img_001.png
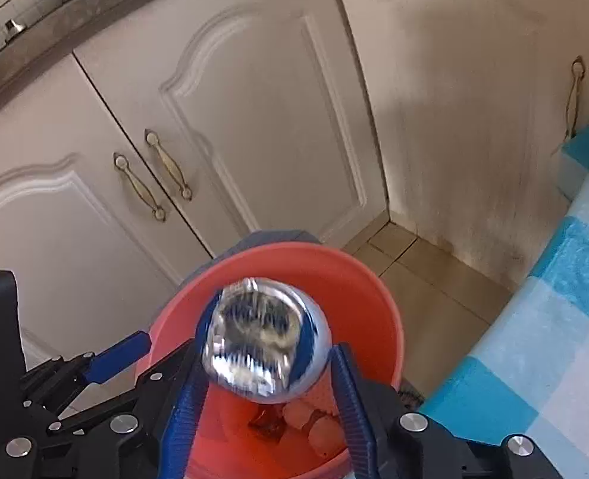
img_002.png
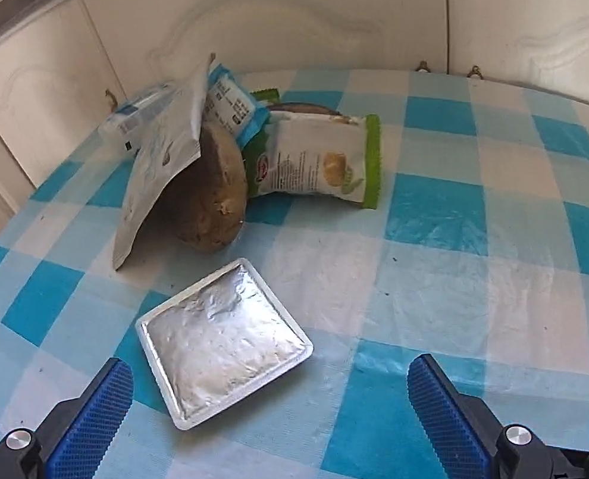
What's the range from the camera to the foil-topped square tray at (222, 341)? 14.7 cm.
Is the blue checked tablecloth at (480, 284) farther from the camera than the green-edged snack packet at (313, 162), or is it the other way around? The green-edged snack packet is more distant.
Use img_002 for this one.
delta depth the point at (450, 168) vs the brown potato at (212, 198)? 4.3 cm.
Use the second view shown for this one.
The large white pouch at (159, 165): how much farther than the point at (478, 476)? My estimate is 11.9 cm.
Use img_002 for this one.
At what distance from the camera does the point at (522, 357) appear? The camera is 12.7 cm from the point at (522, 357).
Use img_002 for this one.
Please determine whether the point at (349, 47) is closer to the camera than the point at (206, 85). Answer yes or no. no
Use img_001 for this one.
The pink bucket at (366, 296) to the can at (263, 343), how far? It comes to 20.7 cm.
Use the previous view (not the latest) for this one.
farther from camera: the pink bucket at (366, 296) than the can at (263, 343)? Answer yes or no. yes
